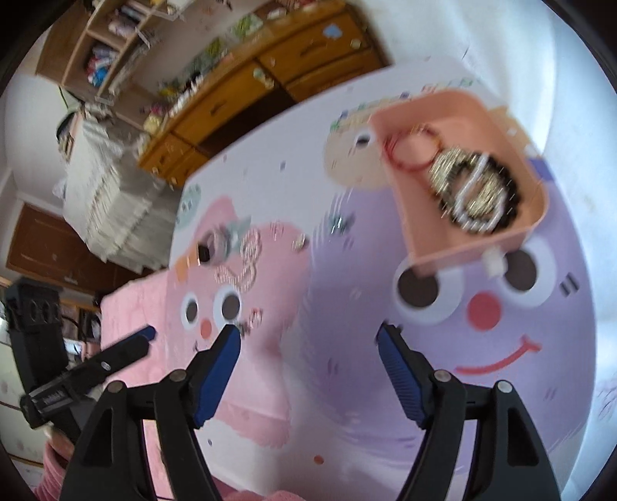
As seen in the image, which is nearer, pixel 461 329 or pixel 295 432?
pixel 461 329

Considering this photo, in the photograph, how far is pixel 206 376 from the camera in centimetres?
7.5

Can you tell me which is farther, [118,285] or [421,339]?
[118,285]

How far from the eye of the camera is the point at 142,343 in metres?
0.14

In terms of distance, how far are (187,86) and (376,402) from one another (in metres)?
1.36

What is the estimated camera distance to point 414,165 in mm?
217

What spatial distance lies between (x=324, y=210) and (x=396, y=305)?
0.446ft

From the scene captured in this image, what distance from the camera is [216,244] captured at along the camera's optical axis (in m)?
0.38

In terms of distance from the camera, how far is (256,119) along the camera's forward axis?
83.8 cm

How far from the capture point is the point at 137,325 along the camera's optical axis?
2.691 feet

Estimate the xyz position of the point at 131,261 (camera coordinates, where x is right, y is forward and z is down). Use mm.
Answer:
(-1706, 1781, -39)

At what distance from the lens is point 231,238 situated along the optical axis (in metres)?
0.35

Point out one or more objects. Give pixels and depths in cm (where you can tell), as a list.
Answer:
- black bead bracelet (509, 200)
- pink tray (424, 247): 18.0 cm
- red bangle (409, 150)

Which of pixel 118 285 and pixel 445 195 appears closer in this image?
pixel 445 195

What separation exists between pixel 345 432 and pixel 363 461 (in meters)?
0.04

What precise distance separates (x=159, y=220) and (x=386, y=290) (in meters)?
1.47

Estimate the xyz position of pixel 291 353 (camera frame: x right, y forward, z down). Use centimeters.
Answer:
(-2.0, 24.8, 9.8)

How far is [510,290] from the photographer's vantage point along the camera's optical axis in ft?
0.49
